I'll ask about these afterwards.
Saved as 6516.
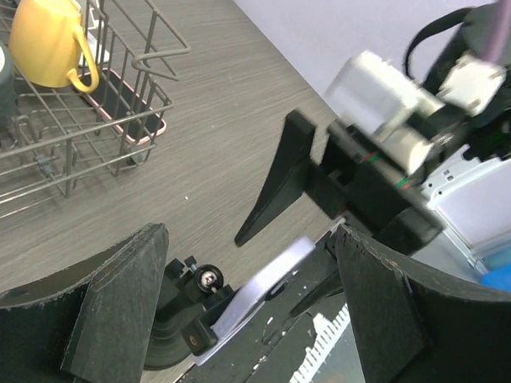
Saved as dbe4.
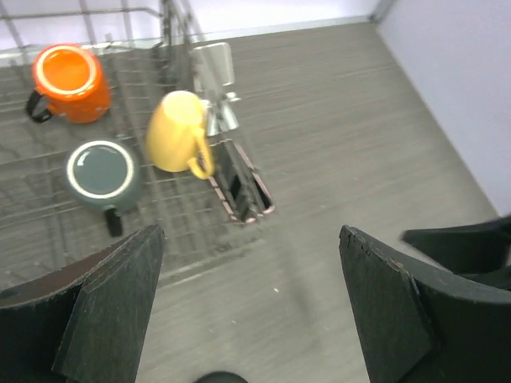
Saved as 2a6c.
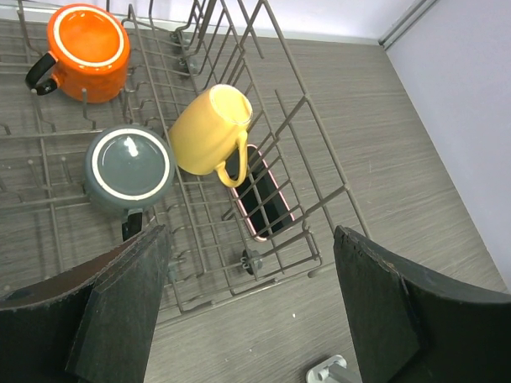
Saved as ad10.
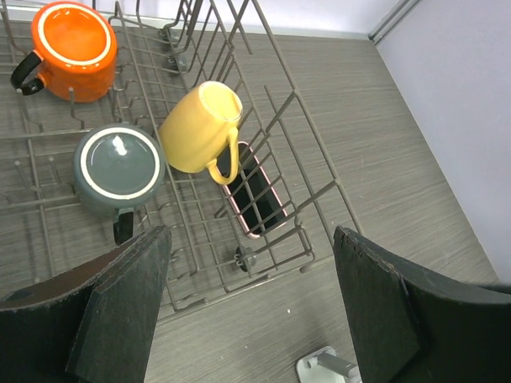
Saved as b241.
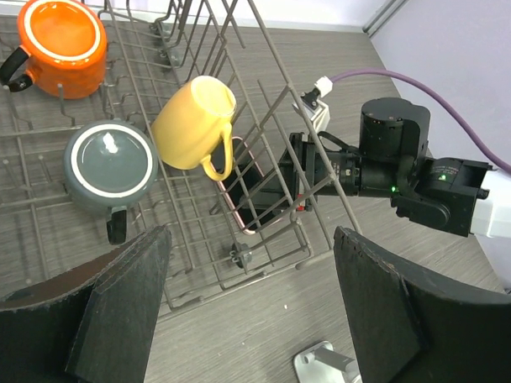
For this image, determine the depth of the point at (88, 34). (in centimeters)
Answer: 35.7 cm.
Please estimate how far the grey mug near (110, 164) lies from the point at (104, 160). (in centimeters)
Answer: 0.6 cm.
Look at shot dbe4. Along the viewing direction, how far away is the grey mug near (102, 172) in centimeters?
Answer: 39.1 cm.
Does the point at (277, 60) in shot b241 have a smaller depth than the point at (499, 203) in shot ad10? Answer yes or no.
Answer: Yes.
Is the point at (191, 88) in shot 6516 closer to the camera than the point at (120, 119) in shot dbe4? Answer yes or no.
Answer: No.
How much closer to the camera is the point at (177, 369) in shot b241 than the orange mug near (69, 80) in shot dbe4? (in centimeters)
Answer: 6.2 cm.
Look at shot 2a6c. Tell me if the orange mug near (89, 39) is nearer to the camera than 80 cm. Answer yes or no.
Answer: Yes.
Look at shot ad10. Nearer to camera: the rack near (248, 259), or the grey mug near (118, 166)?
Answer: The grey mug.
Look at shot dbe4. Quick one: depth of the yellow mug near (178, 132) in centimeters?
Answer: 42.8 cm.
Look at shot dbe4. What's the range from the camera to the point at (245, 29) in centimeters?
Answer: 72.7 cm.
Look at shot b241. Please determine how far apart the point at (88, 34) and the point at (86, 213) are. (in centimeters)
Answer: 20.6 cm.
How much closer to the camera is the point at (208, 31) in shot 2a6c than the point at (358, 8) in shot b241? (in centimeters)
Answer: 18.1 cm.
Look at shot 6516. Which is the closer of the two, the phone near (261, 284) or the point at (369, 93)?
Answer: The point at (369, 93).
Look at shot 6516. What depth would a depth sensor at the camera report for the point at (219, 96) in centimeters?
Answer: 67.8 cm.
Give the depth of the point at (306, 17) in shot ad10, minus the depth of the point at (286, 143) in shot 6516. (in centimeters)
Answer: 50.5 cm.
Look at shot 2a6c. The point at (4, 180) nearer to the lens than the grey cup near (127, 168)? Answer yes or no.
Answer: No.
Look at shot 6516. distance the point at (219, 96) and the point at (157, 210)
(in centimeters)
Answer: 30.5 cm.
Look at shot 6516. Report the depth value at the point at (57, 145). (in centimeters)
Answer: 42.3 cm.
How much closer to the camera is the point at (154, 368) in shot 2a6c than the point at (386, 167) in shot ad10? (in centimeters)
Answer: 30.5 cm.
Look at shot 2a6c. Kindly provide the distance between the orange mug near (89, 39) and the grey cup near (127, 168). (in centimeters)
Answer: 16.7 cm.
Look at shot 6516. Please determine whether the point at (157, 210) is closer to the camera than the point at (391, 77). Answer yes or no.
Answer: No.
